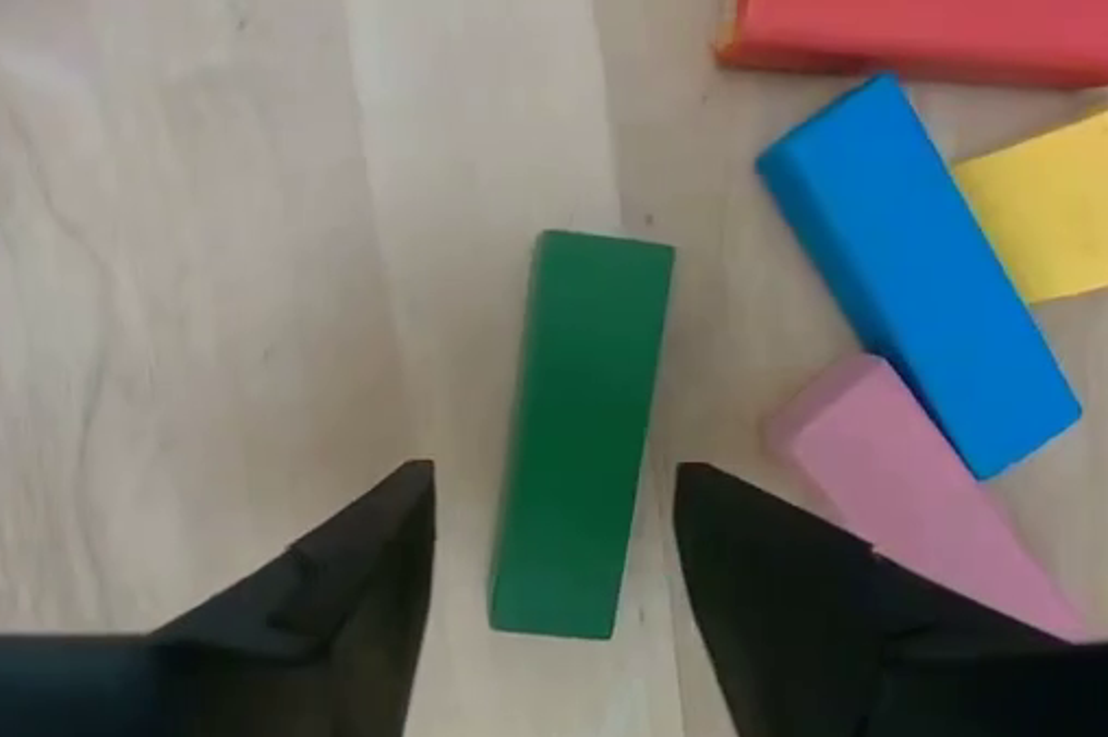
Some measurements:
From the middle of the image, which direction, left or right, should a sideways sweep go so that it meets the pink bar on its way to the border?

Right

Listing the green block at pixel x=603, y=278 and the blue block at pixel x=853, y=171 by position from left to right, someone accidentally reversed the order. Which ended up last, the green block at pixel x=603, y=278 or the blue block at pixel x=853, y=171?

The green block

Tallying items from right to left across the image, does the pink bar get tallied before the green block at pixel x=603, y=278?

Yes

